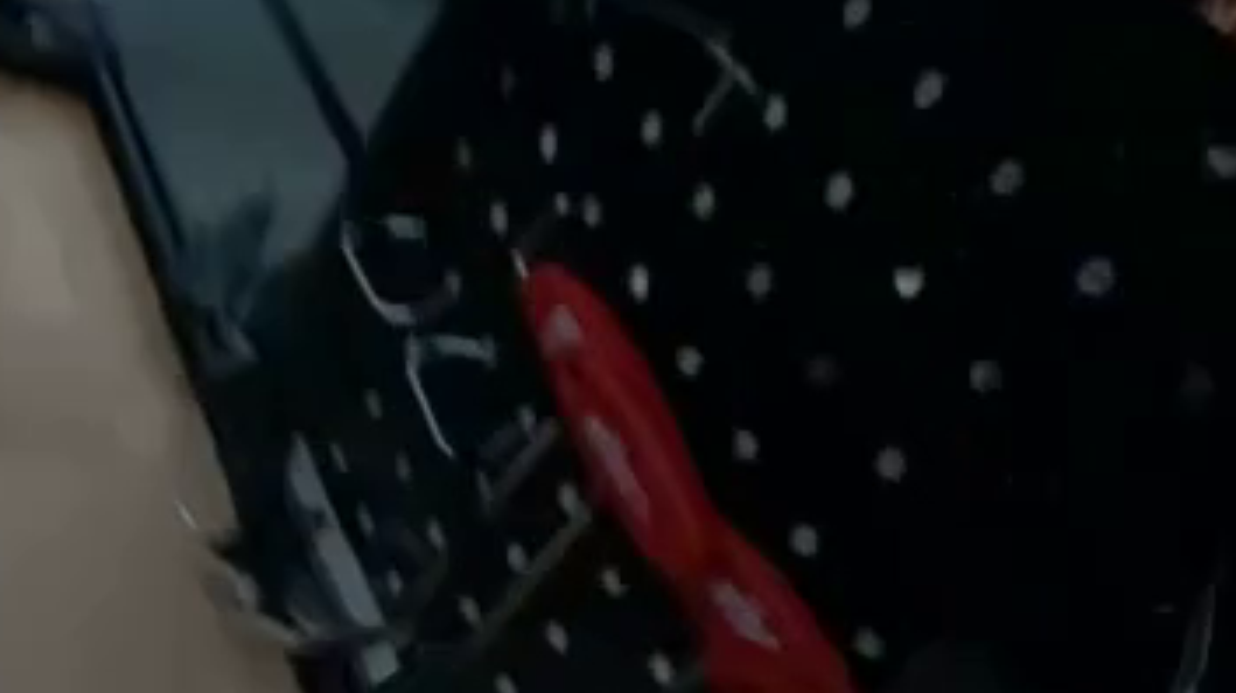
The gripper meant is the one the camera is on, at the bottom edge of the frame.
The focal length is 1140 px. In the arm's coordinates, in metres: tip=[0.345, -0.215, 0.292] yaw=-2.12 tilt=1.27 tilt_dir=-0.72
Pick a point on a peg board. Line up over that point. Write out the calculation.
Peg board: at (1024, 313)
Going straight down, the gripper lands: below the image
Gap right in the image: about 0.107 m
Gap up in the image: about 0.153 m
Image right, in the arm's axes = (cos(yaw), sin(yaw)) = (cos(-2.12), sin(-2.12)) = (-0.522, -0.853)
Image up, in the arm's axes = (-sin(yaw), cos(yaw)) = (0.853, -0.522)
Move = gap right * image right + gap up * image up = 0.107 * (-0.522, -0.853) + 0.153 * (0.853, -0.522) = (0.075, -0.171) m
Target = tip + move = (0.345, -0.215) + (0.075, -0.171) = (0.420, -0.386) m
Length of the move = sqrt(0.075^2 + (-0.171)^2) = 0.187 m
Lined up before the move (within 0.02 m)? 0.187 >= 0.02, so no
